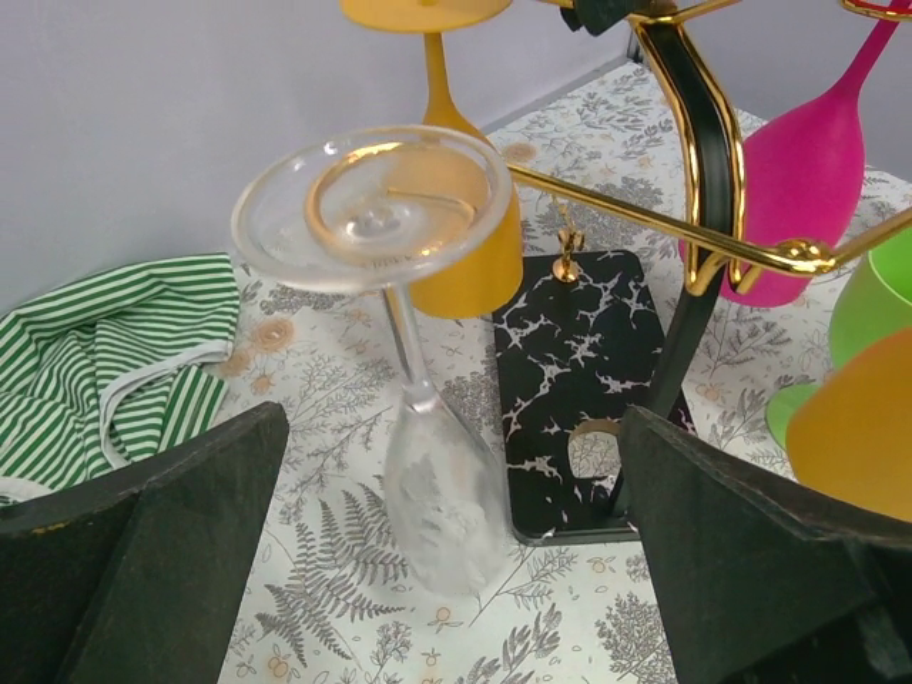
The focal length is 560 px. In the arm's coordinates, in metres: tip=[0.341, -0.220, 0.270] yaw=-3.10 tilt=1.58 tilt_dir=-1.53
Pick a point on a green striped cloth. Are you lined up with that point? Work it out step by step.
Green striped cloth: pixel (106, 388)
Where the gripper would land, going straight down: (475, 642)
Gap right in the image: about -0.294 m
Gap up in the image: about 0.183 m
Image right, in the arm's axes = (cos(yaw), sin(yaw)) = (cos(-3.10), sin(-3.10)) = (-0.999, -0.042)
Image up, in the arm's axes = (-sin(yaw), cos(yaw)) = (0.042, -0.999)
Move = gap right * image right + gap up * image up = -0.294 * (-0.999, -0.042) + 0.183 * (0.042, -0.999) = (0.301, -0.170) m
Target = tip + move = (0.341, -0.220) + (0.301, -0.170) = (0.642, -0.390) m
Distance to move = sqrt(0.301^2 + (-0.170)^2) = 0.346 m
Lined up (within 0.02 m)? 0.346 >= 0.02, so no
